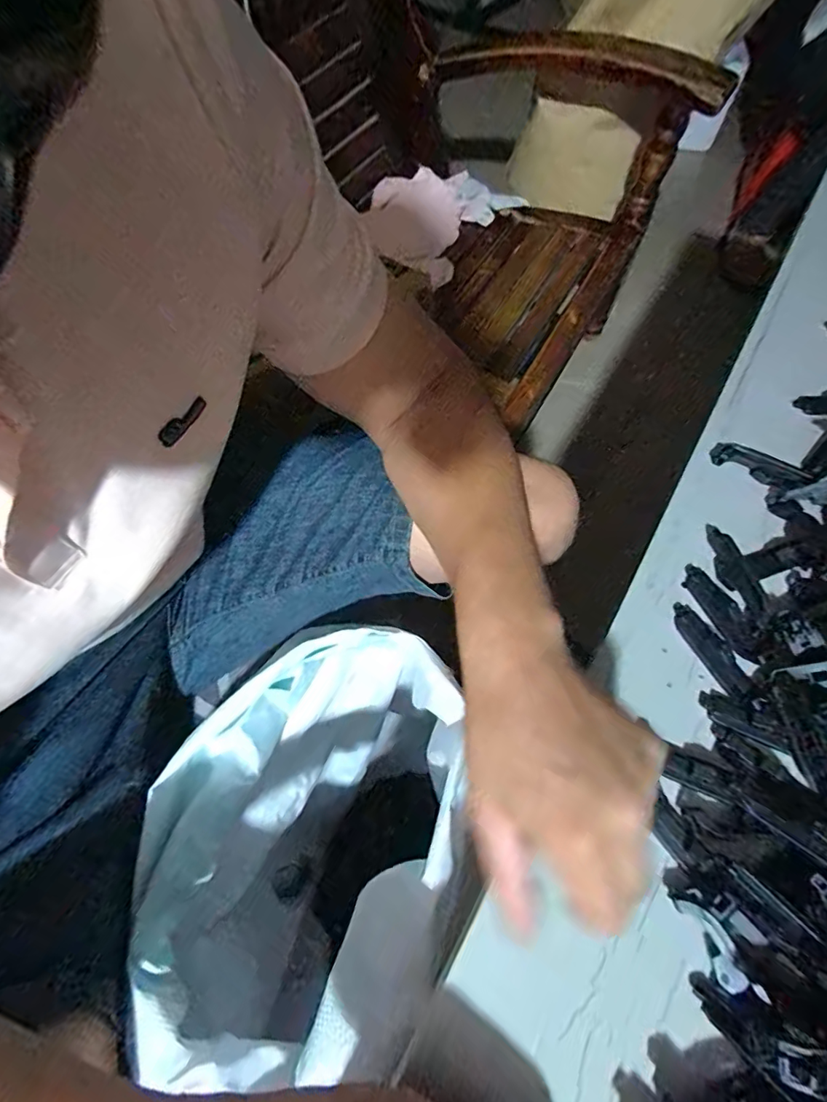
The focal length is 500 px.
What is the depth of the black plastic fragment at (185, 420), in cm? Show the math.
Opposite edges: (160, 443), (205, 400)
Real size ≈ 3.1 cm
Size in pixels = √((205 - 160)² + (443 - 400)²) = 62 px
Depth = focal length · real size / size in pixels = 500 · 3.1 / 62 = 25.0 cm
